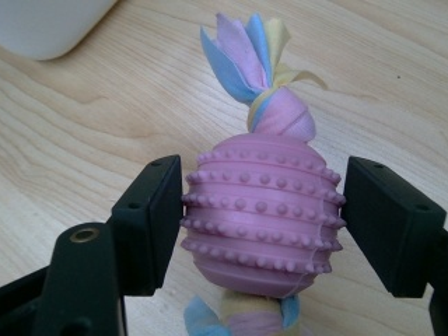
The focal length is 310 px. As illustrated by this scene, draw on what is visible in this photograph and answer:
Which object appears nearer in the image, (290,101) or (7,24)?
(290,101)

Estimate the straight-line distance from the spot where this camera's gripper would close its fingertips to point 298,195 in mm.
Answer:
28

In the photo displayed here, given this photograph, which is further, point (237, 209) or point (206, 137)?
point (206, 137)

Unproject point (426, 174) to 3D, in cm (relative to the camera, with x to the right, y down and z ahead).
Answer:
(12.5, 0.4, 18.0)

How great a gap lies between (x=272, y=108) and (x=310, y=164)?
0.078 feet

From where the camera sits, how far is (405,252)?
0.234 ft

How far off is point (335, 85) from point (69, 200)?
0.193 metres

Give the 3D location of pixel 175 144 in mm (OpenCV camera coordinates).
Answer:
(-32, -15, 205)

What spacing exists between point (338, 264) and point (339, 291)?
0.015 metres

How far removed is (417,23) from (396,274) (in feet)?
0.694

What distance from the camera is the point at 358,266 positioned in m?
0.171

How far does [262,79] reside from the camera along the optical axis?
107mm

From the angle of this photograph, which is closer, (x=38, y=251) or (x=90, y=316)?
(x=90, y=316)

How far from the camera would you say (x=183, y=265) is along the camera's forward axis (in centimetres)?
18.3

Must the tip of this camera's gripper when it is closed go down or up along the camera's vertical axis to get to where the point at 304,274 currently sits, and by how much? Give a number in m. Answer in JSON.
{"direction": "down", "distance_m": 0.023}

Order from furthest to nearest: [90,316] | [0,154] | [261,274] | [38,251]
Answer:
1. [0,154]
2. [38,251]
3. [261,274]
4. [90,316]

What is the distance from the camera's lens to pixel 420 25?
0.209m

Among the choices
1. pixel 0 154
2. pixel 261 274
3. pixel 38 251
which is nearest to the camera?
pixel 261 274

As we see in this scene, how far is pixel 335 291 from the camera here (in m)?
0.169

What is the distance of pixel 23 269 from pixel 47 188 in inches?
2.05

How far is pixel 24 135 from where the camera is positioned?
0.222 metres

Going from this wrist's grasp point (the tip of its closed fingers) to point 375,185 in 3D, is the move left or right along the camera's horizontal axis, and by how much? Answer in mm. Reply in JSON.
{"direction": "right", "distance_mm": 28}

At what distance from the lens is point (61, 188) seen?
0.679ft

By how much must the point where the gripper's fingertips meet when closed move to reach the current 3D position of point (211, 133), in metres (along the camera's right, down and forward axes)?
(-0.022, -0.029, 0.092)

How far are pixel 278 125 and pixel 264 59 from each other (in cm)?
2.6

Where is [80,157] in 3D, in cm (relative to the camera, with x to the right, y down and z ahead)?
(-9.7, -0.7, 21.1)

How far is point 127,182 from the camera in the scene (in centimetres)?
20.2
